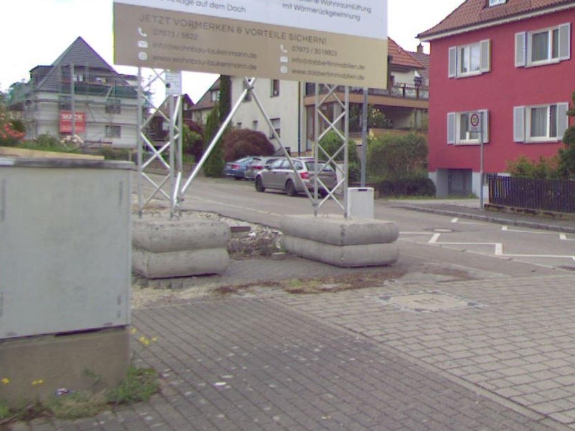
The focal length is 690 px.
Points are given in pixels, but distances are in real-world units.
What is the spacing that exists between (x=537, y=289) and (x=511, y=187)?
12805 millimetres

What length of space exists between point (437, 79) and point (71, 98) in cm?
5401

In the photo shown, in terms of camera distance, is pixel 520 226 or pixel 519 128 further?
pixel 519 128

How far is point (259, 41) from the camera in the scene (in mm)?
9614

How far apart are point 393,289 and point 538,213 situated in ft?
41.8

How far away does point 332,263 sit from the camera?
32.2 feet

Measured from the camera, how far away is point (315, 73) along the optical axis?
9.99 meters

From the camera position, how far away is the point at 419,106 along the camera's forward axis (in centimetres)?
4221

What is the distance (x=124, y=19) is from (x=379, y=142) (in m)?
21.3

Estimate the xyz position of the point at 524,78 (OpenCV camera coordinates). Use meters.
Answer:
(9.27, -5.18, 26.01)

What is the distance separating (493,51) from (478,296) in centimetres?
2235

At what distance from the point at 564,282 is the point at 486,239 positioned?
203 inches

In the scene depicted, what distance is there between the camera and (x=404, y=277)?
8.70m

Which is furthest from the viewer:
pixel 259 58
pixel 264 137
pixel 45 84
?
pixel 45 84

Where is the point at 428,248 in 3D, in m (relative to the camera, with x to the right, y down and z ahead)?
(2.49, 0.57, 12.02)

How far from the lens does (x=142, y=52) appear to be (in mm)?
8918

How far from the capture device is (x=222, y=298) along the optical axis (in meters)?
7.32

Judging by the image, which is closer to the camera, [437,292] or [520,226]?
[437,292]

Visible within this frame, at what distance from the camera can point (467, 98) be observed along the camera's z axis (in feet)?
95.5

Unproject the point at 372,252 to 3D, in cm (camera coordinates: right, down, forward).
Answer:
(122, 51, 984)

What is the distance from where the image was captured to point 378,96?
40.6 meters

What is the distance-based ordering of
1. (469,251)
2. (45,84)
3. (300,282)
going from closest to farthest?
(300,282), (469,251), (45,84)
